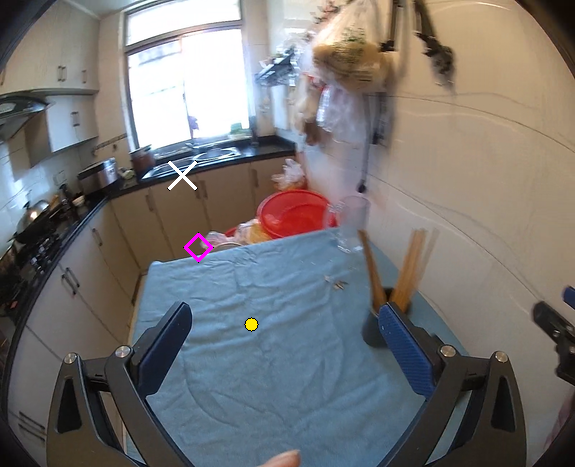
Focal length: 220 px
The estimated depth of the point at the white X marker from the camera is 134.3 centimetres.
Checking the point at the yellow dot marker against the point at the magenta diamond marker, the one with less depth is the point at the yellow dot marker.
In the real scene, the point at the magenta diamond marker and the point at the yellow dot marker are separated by 137.5 centimetres, point to point.
